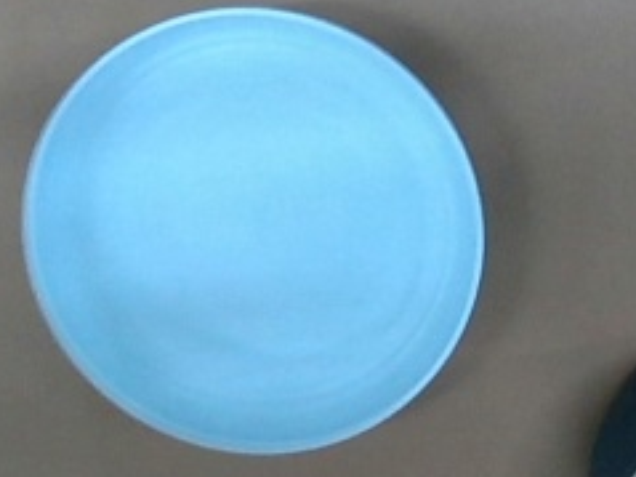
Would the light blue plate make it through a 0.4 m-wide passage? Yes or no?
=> Yes
